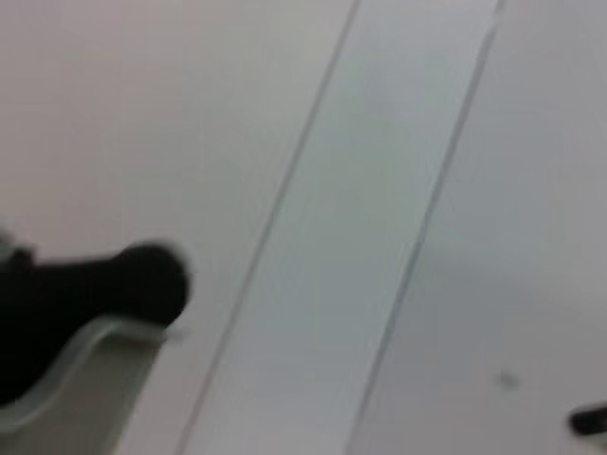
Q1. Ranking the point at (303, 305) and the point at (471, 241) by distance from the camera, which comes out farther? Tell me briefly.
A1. Looks like the point at (471, 241).

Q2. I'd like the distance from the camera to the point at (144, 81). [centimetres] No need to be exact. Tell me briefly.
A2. The point at (144, 81) sits about 47 cm away.

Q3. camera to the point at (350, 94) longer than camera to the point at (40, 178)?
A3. yes

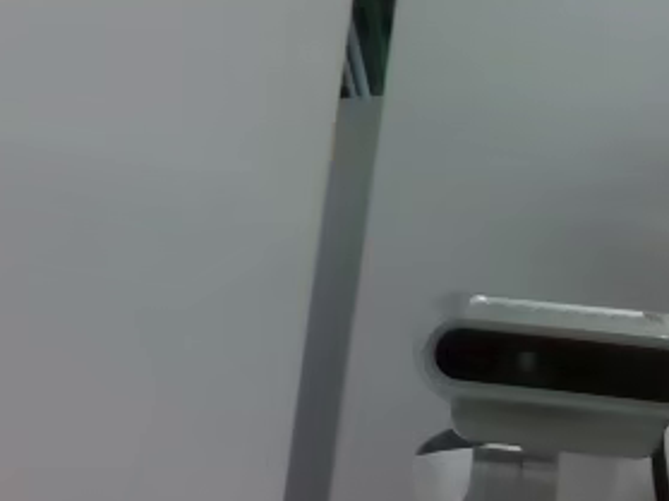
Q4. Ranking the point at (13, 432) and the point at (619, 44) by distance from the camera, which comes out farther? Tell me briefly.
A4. Looks like the point at (619, 44).

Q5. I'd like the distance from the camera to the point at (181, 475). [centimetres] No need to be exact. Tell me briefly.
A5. The point at (181, 475) sits about 83 cm away.

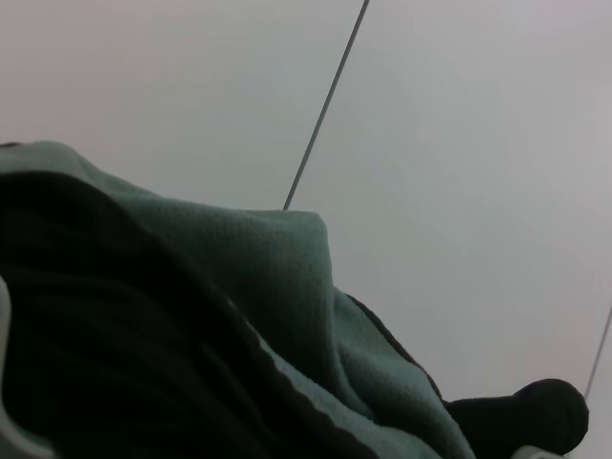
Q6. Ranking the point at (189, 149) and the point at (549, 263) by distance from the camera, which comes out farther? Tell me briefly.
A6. Looks like the point at (549, 263).

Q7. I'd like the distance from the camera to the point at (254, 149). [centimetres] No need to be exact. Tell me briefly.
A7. The point at (254, 149) sits about 44 cm away.

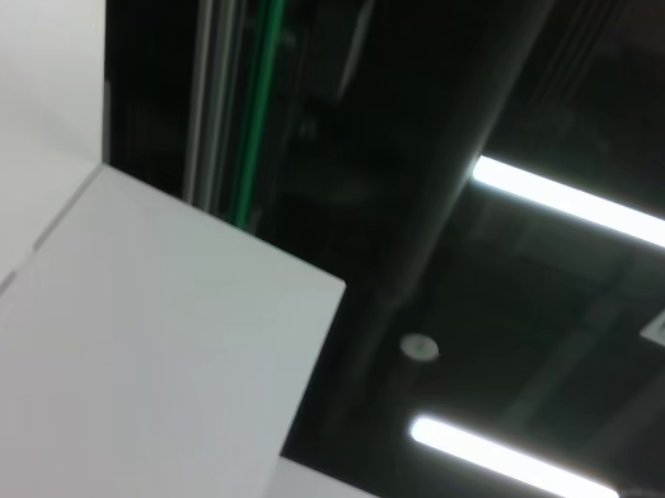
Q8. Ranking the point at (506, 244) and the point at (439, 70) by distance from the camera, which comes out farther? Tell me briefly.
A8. Looks like the point at (506, 244).

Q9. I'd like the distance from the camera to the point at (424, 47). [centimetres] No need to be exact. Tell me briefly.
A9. The point at (424, 47) sits about 262 cm away.

